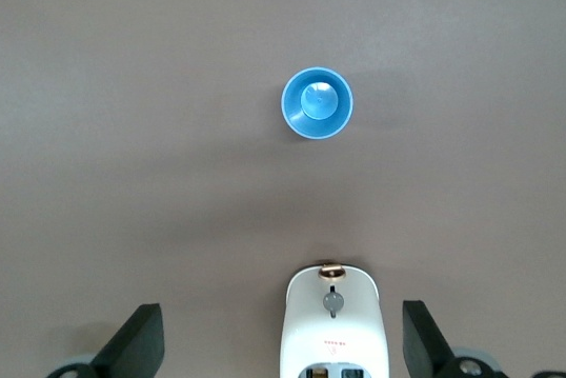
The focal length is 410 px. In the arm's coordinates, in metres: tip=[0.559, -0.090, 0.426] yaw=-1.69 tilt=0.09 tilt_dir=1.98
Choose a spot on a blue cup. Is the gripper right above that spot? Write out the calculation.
Blue cup: pixel (318, 100)
Going straight down, the gripper lands at: (323, 152)
Error right in the image ≈ -0.006 m
Error up in the image ≈ 0.076 m
Image right, in the arm's axes = (cos(yaw), sin(yaw)) = (cos(-1.69), sin(-1.69)) = (-0.119, -0.993)
Image up, in the arm's axes = (-sin(yaw), cos(yaw)) = (0.993, -0.119)
Move = error right × image right + error up × image up = -0.006 × (-0.119, -0.993) + 0.076 × (0.993, -0.119) = (0.076, -0.003) m
New position = tip + move = (0.559, -0.090) + (0.076, -0.003) = (0.635, -0.093) m
Length of the move = √(0.076² + (-0.003)²) = 0.076 m
Lined up (within 0.02 m)? 0.076 ≥ 0.02, so no
